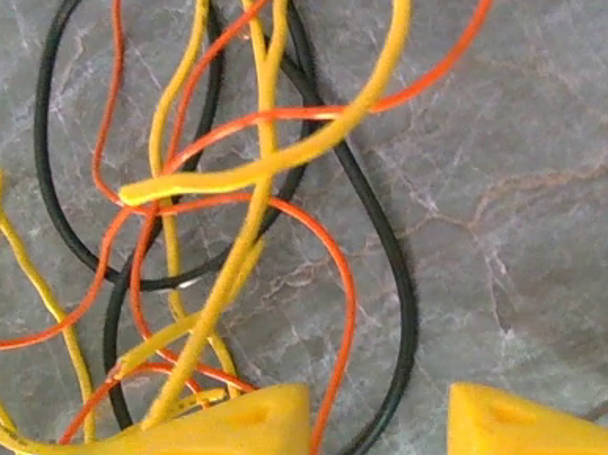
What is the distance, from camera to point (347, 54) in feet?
0.446

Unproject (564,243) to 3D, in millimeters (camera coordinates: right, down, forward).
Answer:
(50, 3, 113)

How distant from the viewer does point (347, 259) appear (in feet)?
0.459

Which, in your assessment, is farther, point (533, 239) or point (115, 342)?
point (115, 342)

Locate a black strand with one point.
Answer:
(404, 330)

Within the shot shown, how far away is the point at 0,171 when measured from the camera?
207mm

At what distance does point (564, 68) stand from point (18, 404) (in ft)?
0.627

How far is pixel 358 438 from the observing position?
14.0 centimetres

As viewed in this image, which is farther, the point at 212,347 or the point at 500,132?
the point at 212,347

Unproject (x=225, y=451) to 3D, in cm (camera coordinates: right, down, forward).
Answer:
(-0.9, 2.6, 7.4)

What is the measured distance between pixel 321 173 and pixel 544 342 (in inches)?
2.39

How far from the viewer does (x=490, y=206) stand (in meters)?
0.121

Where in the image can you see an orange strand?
(349, 330)

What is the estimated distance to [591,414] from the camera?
0.113m

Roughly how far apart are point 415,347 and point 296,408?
5.5cm

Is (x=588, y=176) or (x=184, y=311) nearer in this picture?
(x=588, y=176)

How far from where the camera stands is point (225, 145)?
0.514ft

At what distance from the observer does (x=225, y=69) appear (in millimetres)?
155
